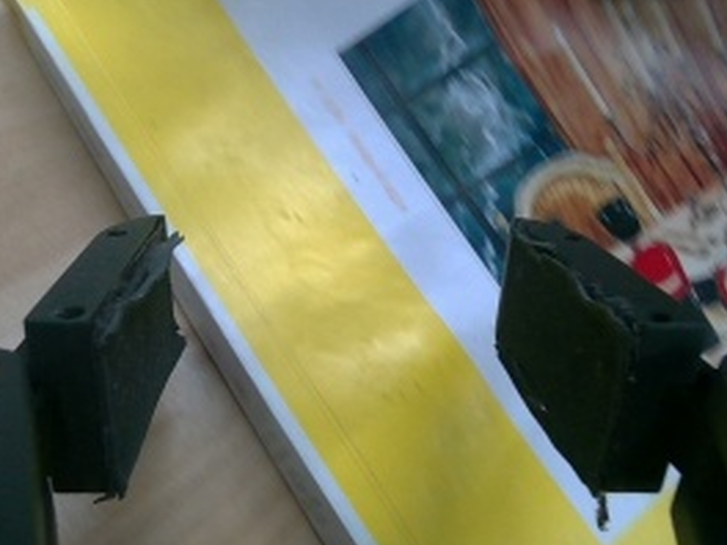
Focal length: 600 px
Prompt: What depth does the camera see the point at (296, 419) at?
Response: roughly 10.7 centimetres

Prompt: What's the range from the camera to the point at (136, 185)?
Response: roughly 11.6 centimetres

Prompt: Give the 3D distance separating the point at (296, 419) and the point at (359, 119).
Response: roughly 7.3 centimetres

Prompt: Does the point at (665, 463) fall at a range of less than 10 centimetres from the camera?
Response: yes

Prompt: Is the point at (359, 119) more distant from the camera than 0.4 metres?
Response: no

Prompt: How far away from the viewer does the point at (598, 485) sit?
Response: roughly 7.9 centimetres

